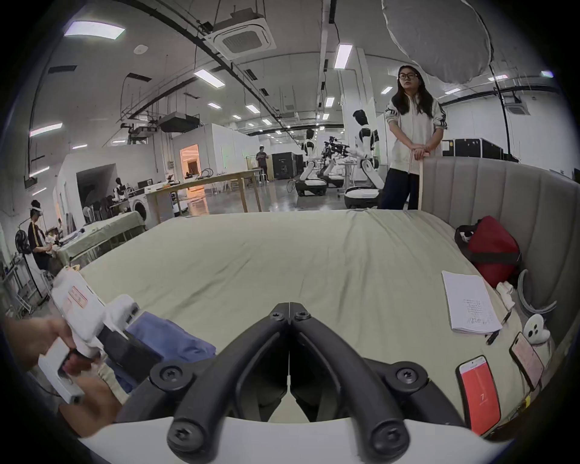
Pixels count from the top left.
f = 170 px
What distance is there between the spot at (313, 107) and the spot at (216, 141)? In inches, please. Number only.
181.9
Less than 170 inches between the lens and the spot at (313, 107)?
nope
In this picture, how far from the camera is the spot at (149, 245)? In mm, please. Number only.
761
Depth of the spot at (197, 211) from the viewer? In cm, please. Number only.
400.1
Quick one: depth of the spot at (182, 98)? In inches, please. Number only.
184.9
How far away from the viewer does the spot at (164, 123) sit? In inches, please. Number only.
177.0
